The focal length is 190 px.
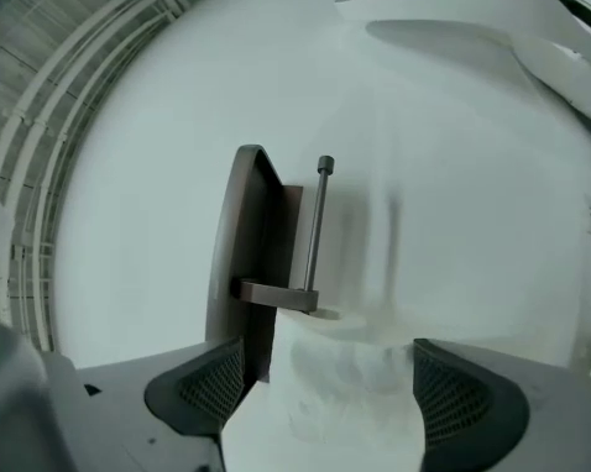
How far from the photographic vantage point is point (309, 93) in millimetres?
298

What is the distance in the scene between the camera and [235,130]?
1.055 feet

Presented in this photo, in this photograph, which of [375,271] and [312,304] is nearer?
[312,304]

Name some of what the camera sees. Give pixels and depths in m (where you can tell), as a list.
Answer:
- white toilet paper roll [329, 450]
- bare metal rod [319, 226]: 0.162 m

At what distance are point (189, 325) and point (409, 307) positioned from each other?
334 mm

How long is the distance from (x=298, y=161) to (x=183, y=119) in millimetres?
334

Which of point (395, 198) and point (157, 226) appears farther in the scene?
point (157, 226)

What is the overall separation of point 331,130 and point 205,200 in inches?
9.28

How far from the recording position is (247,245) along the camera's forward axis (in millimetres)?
185

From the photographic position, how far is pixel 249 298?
15.8cm

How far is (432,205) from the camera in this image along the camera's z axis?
0.682 feet

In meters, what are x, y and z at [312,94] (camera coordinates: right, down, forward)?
(0.024, -0.258, 0.296)

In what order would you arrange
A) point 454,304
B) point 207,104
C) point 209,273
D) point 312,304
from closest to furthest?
point 312,304, point 454,304, point 209,273, point 207,104

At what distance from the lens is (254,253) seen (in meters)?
0.21

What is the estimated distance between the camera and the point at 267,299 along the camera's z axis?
15.6cm

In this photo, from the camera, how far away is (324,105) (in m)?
0.28

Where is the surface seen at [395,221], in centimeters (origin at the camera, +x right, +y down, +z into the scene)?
(12.7, -2.0, 21.8)
